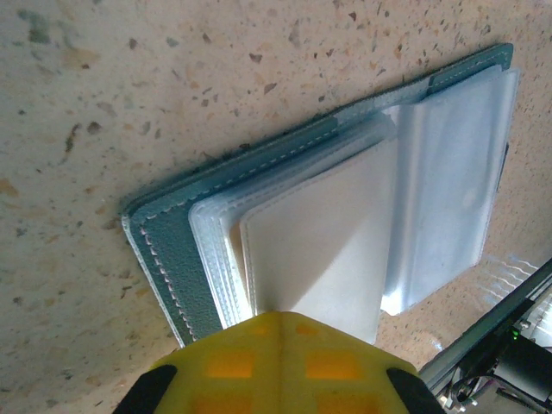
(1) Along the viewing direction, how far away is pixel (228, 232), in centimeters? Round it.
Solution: roughly 7 centimeters
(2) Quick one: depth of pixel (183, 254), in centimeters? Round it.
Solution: roughly 8 centimeters
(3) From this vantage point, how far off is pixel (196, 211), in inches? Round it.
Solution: roughly 3 inches
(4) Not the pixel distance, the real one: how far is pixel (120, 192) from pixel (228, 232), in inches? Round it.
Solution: roughly 1 inch
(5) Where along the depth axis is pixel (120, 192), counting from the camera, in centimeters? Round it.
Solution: roughly 7 centimeters
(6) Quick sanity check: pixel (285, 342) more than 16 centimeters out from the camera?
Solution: no
